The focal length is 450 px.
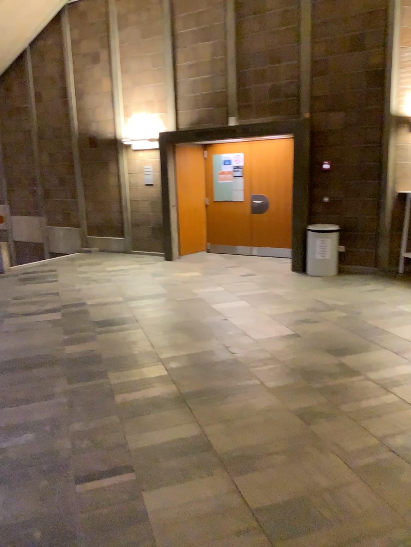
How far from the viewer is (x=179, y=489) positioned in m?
2.22

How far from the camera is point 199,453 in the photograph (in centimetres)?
250

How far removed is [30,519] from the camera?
206cm

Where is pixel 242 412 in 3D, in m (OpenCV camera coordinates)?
(0.24, 0.93, 2.92)

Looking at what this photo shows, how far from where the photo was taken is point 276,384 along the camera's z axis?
3283 millimetres

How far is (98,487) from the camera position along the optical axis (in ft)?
7.39

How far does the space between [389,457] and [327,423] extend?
42cm

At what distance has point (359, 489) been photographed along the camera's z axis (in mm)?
2184

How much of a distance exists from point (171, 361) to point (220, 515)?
5.78 ft

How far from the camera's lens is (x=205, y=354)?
152 inches

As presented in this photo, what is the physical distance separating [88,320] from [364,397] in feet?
9.55

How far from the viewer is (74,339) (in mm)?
4266

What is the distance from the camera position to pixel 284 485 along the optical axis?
7.31 ft

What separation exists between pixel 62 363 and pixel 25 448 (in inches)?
47.1

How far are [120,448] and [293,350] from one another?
185 centimetres

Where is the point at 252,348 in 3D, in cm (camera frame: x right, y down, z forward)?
(42, 71, 397)

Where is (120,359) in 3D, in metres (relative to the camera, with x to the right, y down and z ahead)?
(-0.71, 0.77, 3.81)
